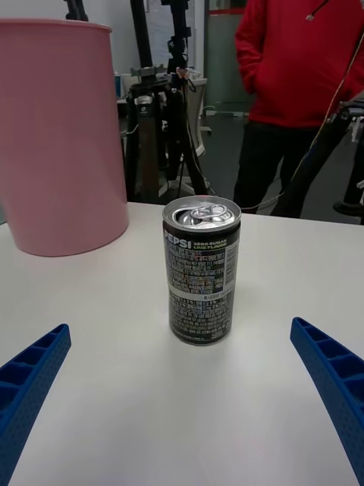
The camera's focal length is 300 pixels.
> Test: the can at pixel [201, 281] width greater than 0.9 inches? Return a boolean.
true
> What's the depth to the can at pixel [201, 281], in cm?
Depth: 19.5 centimetres.
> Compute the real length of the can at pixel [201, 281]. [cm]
It measures roughly 11.3 centimetres.
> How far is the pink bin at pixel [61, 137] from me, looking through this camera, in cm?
Maybe 27.9 centimetres.
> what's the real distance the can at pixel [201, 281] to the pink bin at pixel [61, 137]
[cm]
The distance is about 19.6 centimetres.
